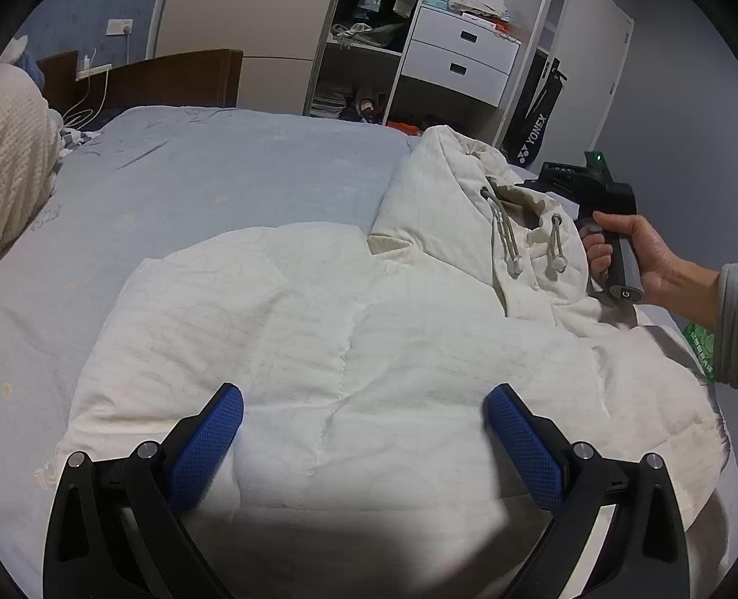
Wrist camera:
1. Can you tell how far the open wardrobe seen at (368, 62) is from the camera? Reply in plain English.
Somewhere near 45.4 inches.
2. What is the distance between the camera and the bed seen at (222, 159)? Reply in plain English.
It's roughly 15.2 inches from the lens.
3. Measured from the camera, is the point at (499, 424) farther than the point at (213, 290)? Write 1 for yes and 0 for no.
0
4. Relative to the camera, is the point at (591, 135) nearer than the point at (336, 405)? Write 1 for yes and 0 for no.
0
5. Need the farther of the point at (356, 167) and the point at (263, 59) from the camera. Reply in plain English.
The point at (263, 59), it's more distant.
6. Tell me how far into the scene the point at (313, 101) sits, measured from the camera. Reply in plain English.
52.5 inches from the camera.
7. Q: distance between the open wardrobe seen at (368, 62) and the point at (313, 101)? Reply in plain English.
Close to 14.3 inches.
